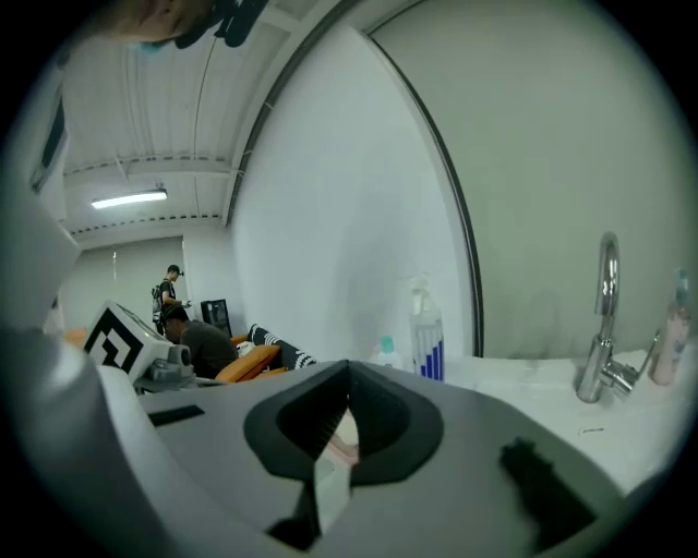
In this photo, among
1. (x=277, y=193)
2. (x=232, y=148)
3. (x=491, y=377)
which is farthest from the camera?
(x=232, y=148)

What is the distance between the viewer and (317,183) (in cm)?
60.5

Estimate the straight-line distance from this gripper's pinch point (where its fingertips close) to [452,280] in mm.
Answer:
306

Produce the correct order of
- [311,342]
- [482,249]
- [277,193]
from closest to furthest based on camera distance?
1. [482,249]
2. [311,342]
3. [277,193]

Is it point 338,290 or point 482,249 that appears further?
point 338,290

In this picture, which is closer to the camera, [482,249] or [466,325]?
[466,325]

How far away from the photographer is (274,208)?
37.91 inches

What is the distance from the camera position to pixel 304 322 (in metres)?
0.814

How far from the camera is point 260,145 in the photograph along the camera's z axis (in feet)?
3.992

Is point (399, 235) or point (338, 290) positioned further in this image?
point (338, 290)

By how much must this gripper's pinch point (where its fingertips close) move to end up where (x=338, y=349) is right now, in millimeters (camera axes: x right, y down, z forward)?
(-45, 222, 527)

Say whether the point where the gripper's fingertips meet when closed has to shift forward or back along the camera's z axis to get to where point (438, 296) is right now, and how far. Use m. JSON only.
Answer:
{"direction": "forward", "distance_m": 0.230}

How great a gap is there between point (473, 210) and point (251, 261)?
1830mm

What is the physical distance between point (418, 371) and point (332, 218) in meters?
0.526

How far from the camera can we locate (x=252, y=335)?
5.420 ft

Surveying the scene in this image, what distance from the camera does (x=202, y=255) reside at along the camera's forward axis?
2.637 metres

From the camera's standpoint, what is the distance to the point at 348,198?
49.4 centimetres

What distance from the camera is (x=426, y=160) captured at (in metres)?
0.306

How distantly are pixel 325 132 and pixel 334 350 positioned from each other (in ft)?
3.002

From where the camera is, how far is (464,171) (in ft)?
1.229

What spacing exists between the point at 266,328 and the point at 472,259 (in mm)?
1617

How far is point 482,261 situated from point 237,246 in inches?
115.04

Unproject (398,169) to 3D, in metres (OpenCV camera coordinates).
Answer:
(0.119, -0.282, 0.357)

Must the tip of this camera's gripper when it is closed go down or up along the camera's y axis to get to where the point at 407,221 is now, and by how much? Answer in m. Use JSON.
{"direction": "up", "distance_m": 0.195}

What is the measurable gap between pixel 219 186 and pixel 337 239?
296.0 cm

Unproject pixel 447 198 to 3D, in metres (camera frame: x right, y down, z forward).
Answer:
(0.223, -0.191, 0.325)

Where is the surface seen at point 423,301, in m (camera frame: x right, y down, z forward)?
(0.120, 0.033, 0.258)
